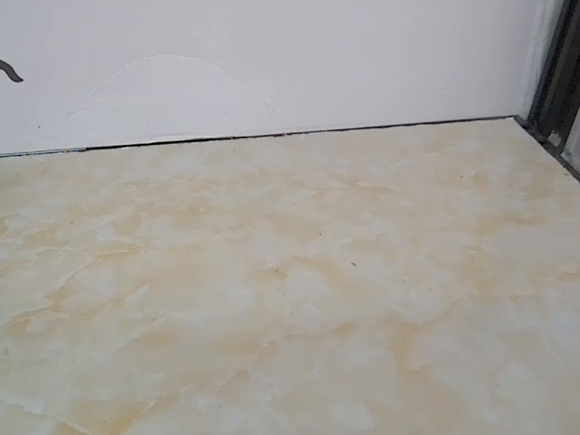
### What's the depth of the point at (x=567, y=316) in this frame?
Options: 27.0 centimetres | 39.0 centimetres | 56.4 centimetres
27.0 centimetres

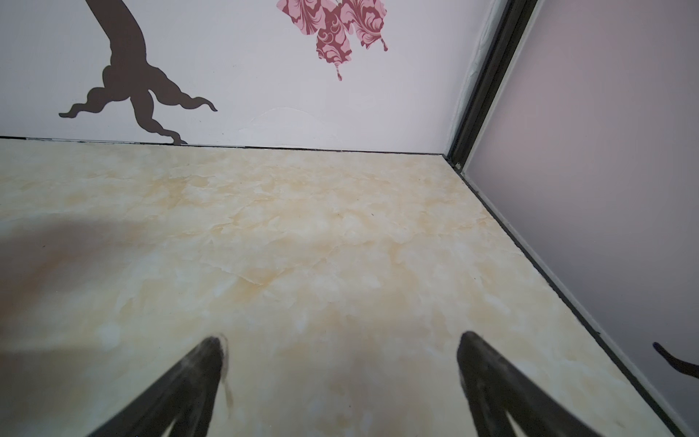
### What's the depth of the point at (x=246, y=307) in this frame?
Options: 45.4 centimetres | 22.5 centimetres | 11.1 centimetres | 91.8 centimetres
22.5 centimetres

